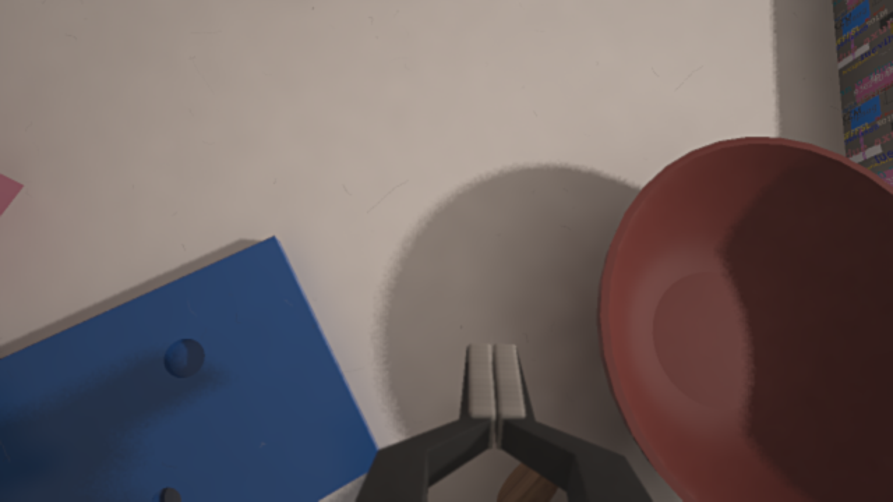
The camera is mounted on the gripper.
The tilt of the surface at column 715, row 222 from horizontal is 45°.
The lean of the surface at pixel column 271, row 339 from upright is 90°.
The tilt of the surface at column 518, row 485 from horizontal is 90°.
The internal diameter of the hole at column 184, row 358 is 0.6 inches.
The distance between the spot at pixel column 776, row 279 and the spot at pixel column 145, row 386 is 10.6 inches.
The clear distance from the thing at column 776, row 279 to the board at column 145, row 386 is 3.4 inches.
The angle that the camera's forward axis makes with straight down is 15°.
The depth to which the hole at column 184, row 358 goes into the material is 0.2 inches.
